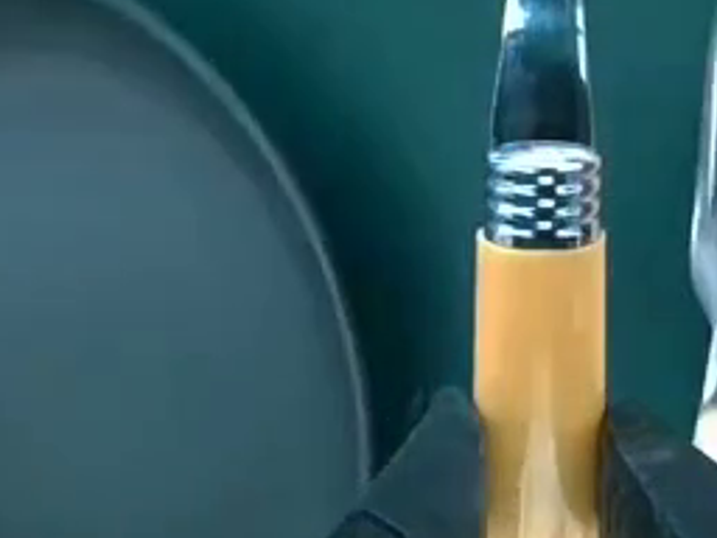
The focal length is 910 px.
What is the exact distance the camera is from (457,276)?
236mm

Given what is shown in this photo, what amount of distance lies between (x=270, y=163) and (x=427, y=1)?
6.1 cm

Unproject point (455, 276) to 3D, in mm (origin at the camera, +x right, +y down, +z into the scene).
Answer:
(26, 2, 236)

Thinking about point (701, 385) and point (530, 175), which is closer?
point (530, 175)

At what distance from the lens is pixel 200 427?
11.12 inches

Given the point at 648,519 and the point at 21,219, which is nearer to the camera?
the point at 648,519

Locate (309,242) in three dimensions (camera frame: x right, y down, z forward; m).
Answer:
(-0.012, -0.007, 0.250)

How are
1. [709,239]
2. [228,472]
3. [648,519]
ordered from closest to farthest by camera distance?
[648,519] → [709,239] → [228,472]

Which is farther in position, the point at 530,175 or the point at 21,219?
the point at 21,219

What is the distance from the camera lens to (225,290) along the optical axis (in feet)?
0.884

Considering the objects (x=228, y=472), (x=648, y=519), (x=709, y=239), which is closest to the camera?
(x=648, y=519)

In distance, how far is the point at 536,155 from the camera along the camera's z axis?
0.100 meters

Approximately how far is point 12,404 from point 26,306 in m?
0.036

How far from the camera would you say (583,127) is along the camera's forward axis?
101 mm

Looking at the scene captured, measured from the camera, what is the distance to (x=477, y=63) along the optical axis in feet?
0.742

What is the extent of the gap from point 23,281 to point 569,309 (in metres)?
0.251

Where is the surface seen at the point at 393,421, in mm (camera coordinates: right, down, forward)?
(10, 42, 251)

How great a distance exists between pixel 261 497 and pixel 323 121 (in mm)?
112

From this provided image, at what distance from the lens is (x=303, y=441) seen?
0.855 ft

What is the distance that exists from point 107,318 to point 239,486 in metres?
0.068

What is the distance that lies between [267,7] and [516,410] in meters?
0.188

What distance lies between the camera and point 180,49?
10.41 inches

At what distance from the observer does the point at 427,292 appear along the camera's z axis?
0.790 feet
